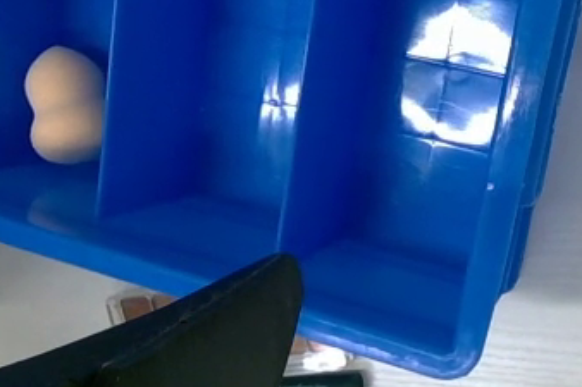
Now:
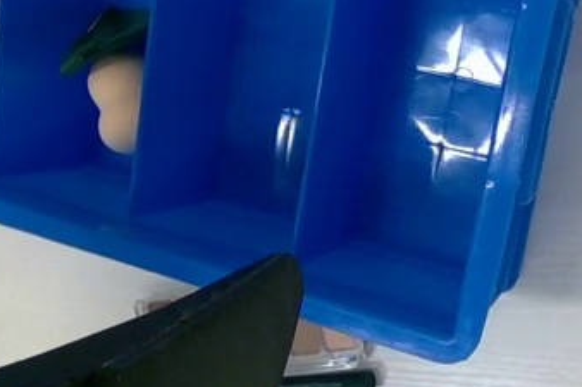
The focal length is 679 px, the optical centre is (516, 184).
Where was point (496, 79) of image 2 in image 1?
[495, 67]
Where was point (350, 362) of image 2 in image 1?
[337, 362]
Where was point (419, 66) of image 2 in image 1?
[410, 53]
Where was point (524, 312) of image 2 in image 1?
[522, 314]
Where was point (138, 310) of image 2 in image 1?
[112, 315]
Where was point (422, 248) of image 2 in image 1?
[413, 246]
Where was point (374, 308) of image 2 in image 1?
[362, 317]
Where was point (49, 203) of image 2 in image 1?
[6, 199]
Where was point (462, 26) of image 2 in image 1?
[456, 9]
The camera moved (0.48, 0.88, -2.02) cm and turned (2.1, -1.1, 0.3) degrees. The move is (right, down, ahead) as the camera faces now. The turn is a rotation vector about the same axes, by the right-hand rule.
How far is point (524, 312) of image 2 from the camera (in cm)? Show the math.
Match in image 1: (522, 314)
Lens distortion: small
Without the rotation = (522, 314) rotated by (-2.1, 1.1, -0.3) degrees = (536, 340)
Shift in y = 340 − 312 = 28 px
Pixels from centre = 340 − 184 = 156 px
Depth = (focal length × move down − pixels from centre × move ahead) / shift = (679 × 0.88 − 156 × (-2.02)) / 28 = (597.52 − (-315.12)) / 28 = 912.64 / 28 = 32.6 cm
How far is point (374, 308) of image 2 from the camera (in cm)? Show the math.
Match in image 1: (362, 317)
Lens distortion: small
Without the rotation = (362, 317) rotated by (-2.1, 1.1, -0.3) degrees = (375, 343)
Shift in y = 343 − 308 = 35 px
Pixels from centre = 343 − 184 = 159 px
Depth = (focal length × move down − pixels from centre × move ahead) / shift = (679 × 0.88 − 159 × (-2.02)) / 35 = (597.52 − (-321.18)) / 35 = 918.7 / 35 = 26.2 cm
